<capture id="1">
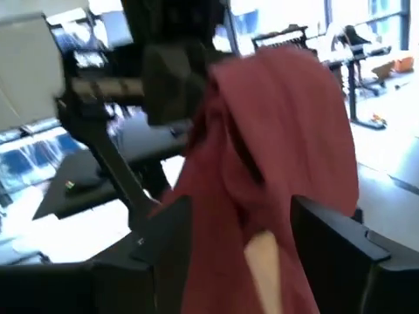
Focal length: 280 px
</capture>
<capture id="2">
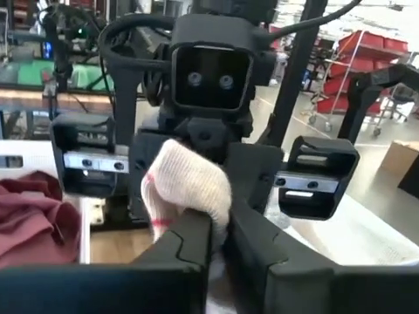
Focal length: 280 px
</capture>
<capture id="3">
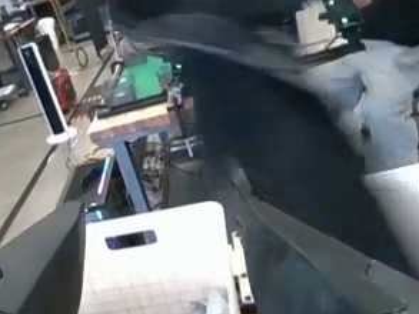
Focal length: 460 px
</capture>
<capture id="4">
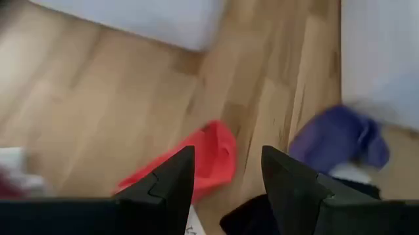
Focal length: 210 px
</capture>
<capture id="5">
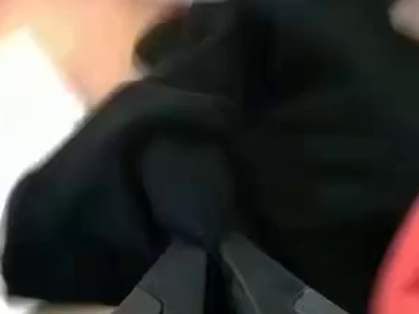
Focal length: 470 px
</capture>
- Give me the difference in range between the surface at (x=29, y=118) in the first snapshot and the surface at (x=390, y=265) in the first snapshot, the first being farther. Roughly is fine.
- Around 9 feet.
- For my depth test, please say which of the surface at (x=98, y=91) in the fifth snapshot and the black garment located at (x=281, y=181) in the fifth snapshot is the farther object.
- The surface at (x=98, y=91) in the fifth snapshot.
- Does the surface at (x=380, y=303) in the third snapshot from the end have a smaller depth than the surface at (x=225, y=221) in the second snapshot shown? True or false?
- True.
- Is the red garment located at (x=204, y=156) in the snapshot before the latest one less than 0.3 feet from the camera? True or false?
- False.
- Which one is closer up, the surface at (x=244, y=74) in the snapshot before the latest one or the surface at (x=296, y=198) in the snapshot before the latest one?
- The surface at (x=296, y=198) in the snapshot before the latest one.
